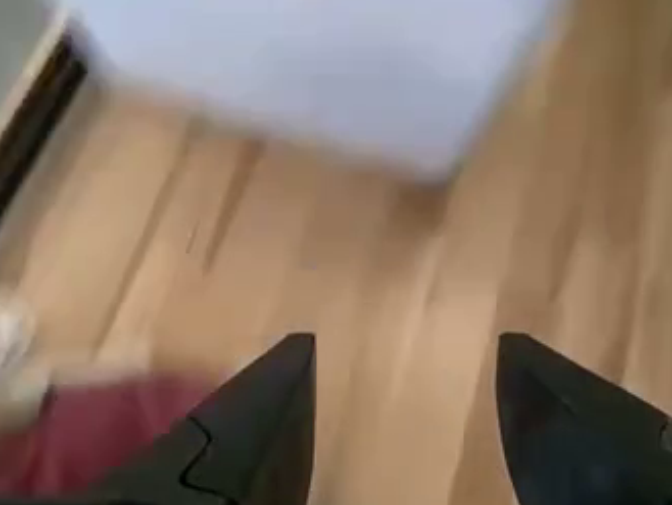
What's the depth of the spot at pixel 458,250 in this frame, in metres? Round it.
The camera is 0.44 metres from the spot at pixel 458,250.
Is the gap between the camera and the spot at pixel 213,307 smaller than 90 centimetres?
yes
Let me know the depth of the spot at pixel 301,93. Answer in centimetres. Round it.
The spot at pixel 301,93 sits about 39 centimetres away.
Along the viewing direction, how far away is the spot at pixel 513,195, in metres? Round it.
The spot at pixel 513,195 sits about 0.45 metres away.
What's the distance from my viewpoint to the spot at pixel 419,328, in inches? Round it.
Roughly 16 inches.
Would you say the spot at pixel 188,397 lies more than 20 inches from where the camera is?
no
